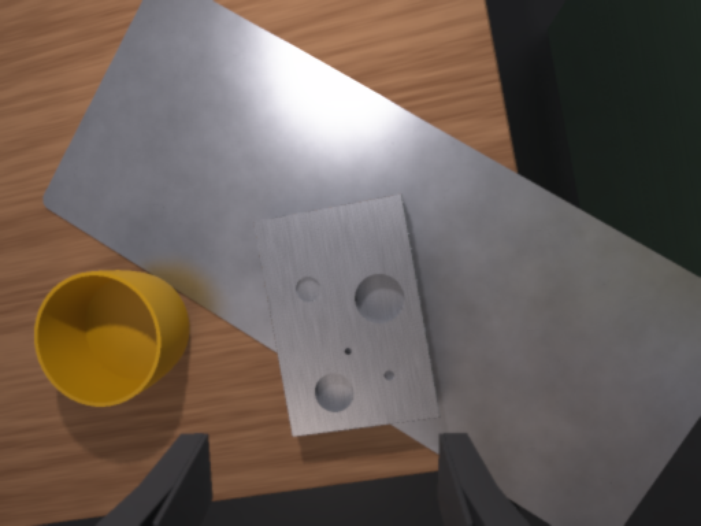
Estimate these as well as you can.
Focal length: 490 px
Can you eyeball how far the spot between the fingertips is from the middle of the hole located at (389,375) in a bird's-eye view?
5 centimeters.
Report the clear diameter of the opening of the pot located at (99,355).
11 centimeters.
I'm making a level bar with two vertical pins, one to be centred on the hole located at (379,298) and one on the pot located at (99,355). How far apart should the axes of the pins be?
24 centimeters.
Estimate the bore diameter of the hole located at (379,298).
4 centimeters.
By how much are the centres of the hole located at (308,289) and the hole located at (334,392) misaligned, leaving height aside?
9 centimeters.
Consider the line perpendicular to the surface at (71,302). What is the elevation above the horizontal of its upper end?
4 deg.
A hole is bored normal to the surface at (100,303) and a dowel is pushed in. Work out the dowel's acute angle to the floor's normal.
1 deg.
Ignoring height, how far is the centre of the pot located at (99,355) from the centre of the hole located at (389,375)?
25 centimeters.
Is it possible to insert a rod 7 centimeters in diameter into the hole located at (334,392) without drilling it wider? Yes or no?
No.
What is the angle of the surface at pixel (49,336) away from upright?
1 deg.
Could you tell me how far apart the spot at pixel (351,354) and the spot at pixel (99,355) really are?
25 centimeters.
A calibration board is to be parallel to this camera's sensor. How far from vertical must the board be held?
83 deg.
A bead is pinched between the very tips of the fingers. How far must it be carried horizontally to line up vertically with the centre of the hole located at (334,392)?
8 centimeters.
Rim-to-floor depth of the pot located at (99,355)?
6 centimeters.
